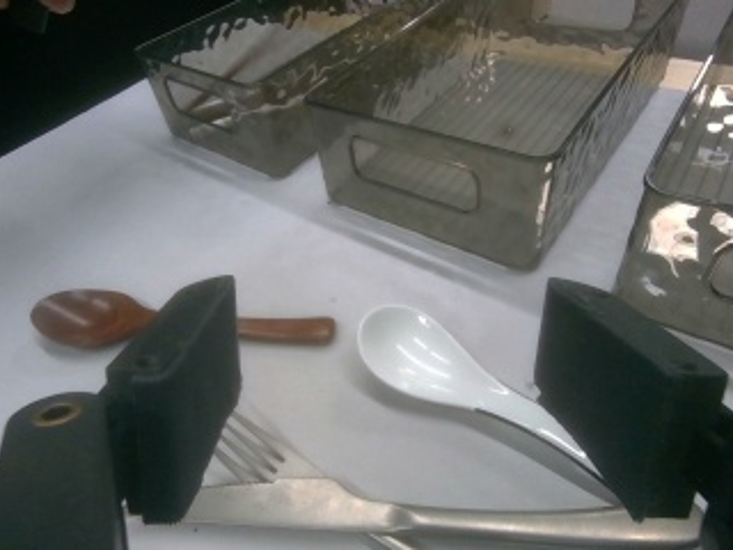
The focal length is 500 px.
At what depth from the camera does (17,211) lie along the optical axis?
0.394 m

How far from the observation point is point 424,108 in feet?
1.360

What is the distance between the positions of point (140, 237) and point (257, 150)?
106 mm

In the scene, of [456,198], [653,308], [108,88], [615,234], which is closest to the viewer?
[653,308]

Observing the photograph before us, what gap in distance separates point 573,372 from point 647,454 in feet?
0.063

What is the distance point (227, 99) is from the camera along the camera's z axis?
348mm

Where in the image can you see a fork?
[253,448]

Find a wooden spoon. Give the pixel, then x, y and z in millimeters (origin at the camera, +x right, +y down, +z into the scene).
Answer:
(88, 315), at (-158, 23, 274)

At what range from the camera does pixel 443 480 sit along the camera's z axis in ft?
0.693

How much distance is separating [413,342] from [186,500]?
182 millimetres

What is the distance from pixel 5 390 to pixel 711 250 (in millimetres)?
358

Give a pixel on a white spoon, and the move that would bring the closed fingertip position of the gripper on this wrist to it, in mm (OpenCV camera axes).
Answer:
(420, 354), offset (22, 31, 127)

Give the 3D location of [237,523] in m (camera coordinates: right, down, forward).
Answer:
(-0.052, 0.100, 0.197)

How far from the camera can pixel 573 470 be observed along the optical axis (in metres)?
0.204

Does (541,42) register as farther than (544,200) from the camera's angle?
Yes

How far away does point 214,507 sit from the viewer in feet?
0.664

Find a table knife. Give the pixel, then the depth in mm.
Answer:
(406, 516), 192 mm

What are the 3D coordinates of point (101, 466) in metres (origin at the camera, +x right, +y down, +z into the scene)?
(-0.029, 0.021, 0.053)

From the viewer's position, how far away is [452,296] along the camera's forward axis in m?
0.279

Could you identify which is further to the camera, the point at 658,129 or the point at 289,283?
the point at 658,129

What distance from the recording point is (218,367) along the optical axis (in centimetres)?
8.2
